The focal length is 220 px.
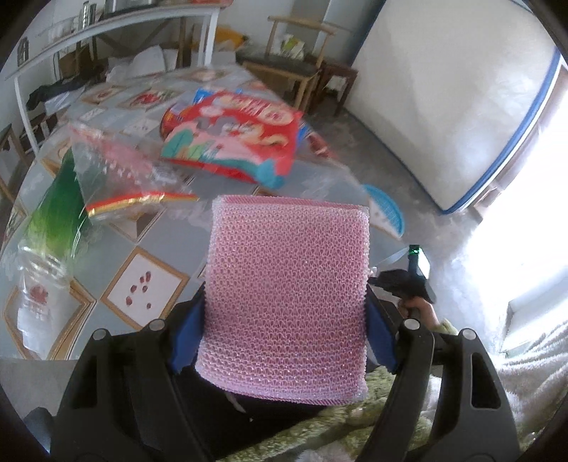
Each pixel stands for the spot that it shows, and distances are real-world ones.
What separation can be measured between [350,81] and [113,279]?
176.6 cm

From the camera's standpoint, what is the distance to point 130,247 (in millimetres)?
175

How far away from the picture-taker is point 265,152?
0.198 m

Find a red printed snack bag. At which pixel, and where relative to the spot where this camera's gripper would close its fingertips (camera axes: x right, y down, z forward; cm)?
(231, 131), offset (-5.7, -13.6, 8.2)

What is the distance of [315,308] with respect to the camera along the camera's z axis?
9.1cm

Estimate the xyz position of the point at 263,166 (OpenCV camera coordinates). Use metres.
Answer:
(-0.019, -0.054, 0.190)

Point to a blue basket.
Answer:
(386,213)

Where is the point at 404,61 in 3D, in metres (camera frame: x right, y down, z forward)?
(0.894, -1.229, 1.094)

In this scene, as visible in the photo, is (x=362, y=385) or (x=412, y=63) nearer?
(x=362, y=385)

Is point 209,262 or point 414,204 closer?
point 209,262

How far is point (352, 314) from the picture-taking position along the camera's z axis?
3.56 inches

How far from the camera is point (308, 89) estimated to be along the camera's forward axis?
126.1 centimetres

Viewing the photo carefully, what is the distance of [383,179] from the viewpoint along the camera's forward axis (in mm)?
1224

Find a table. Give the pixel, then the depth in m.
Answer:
(106, 256), 0.161 m

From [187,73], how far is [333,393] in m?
0.756

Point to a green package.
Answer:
(59,210)

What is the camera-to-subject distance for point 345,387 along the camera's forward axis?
0.256 feet

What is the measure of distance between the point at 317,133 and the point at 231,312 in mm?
1437

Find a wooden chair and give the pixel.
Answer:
[294,53]

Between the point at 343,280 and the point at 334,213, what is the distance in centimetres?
3.2

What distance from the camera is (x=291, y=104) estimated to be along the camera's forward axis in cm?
149.9

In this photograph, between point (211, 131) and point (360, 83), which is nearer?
point (211, 131)
